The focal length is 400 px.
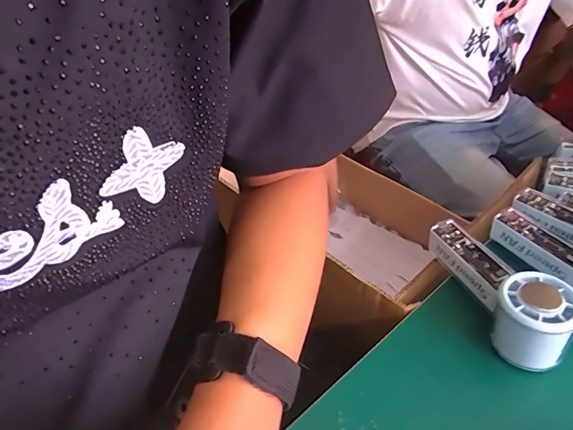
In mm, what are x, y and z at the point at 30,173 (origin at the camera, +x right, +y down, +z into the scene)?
(-91, -15, 153)

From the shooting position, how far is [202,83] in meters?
0.181

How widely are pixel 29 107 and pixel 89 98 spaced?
0.061ft

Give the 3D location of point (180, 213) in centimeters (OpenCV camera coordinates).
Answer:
(-5.5, -0.1, 22.0)

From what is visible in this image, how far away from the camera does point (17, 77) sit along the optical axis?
14.0 cm

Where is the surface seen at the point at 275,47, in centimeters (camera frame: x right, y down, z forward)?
(-0.5, -8.6, 20.8)

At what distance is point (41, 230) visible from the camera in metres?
0.168

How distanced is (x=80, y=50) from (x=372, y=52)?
0.172 meters

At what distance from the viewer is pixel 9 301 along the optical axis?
186 millimetres

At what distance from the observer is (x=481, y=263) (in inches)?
13.83

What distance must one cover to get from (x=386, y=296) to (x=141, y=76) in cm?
29.2

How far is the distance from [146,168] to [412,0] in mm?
712

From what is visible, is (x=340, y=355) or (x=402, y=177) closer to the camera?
(x=340, y=355)

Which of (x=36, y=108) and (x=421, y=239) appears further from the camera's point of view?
(x=421, y=239)

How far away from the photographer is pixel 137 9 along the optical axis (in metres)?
0.154

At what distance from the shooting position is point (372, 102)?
10.77 inches

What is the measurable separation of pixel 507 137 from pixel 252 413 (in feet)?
2.947

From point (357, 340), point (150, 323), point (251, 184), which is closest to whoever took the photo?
point (150, 323)

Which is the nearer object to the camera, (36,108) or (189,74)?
(36,108)

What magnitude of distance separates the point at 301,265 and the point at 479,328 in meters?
0.190

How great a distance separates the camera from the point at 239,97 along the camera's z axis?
224 mm

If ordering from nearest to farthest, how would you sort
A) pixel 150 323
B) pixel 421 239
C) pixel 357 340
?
pixel 150 323 < pixel 357 340 < pixel 421 239

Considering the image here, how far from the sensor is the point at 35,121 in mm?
147
